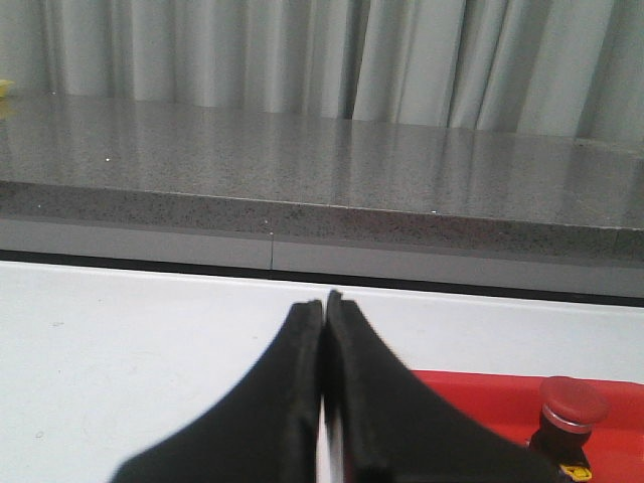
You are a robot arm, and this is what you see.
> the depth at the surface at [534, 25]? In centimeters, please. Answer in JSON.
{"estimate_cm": 109.8}
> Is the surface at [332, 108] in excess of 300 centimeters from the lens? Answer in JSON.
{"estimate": false}
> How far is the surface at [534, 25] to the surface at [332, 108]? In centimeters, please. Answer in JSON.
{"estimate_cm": 47.9}
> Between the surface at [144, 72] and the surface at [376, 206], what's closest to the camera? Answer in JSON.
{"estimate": "surface at [376, 206]"}
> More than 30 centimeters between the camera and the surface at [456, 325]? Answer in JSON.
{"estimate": true}
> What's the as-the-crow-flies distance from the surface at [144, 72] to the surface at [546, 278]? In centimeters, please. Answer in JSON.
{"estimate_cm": 91.3}
